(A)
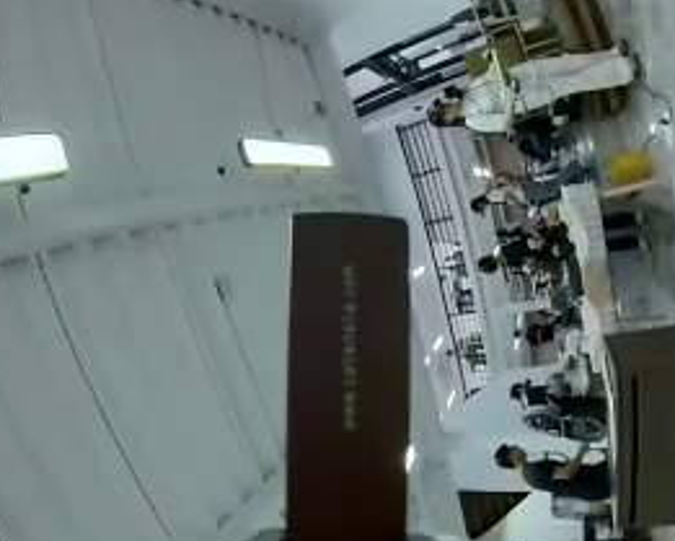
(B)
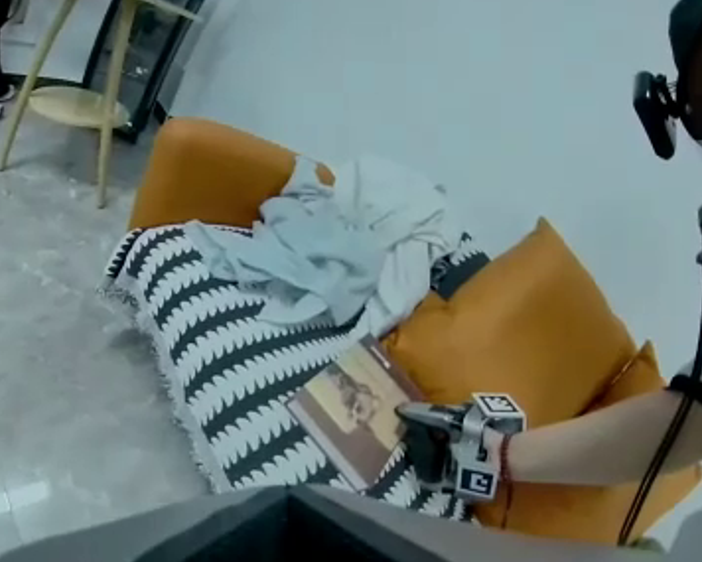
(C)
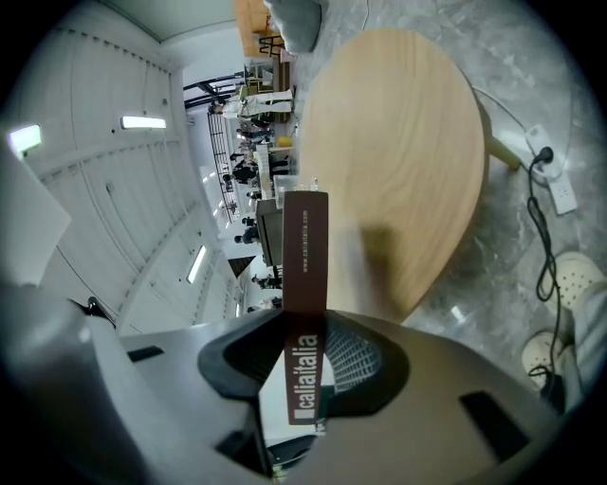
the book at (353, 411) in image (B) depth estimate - 0.40 m
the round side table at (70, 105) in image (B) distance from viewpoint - 0.67 m
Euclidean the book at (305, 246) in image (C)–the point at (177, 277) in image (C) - 3.37 m
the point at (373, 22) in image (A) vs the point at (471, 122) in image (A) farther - The point at (373, 22) in image (A)
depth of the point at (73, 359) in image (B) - 0.47 m
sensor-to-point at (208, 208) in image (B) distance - 0.51 m
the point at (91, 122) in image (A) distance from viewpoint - 1.86 m
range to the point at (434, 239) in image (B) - 0.65 m
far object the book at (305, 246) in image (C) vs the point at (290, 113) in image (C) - The point at (290, 113) in image (C)
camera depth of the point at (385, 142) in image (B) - 0.96 m
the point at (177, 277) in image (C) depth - 2.23 m
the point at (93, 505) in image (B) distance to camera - 0.32 m
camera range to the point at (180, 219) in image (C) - 2.54 m
